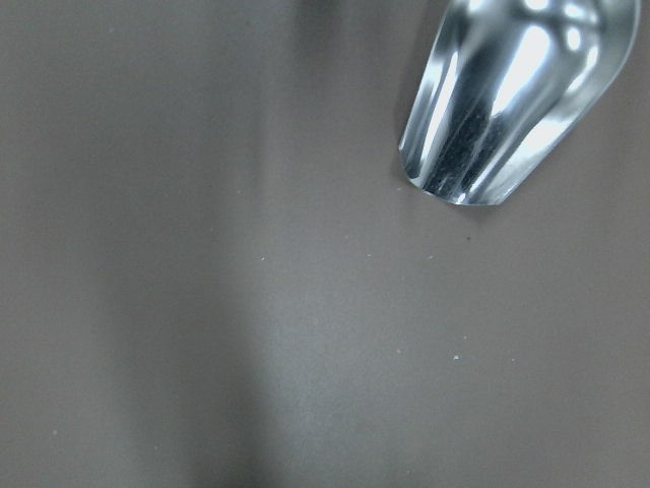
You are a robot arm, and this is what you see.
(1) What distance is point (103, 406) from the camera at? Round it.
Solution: 0.31 metres
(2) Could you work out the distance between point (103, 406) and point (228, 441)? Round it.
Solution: 0.08 metres
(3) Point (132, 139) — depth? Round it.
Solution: 0.28 metres
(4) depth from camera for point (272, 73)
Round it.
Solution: 0.28 metres
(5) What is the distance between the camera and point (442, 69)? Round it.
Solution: 0.26 metres
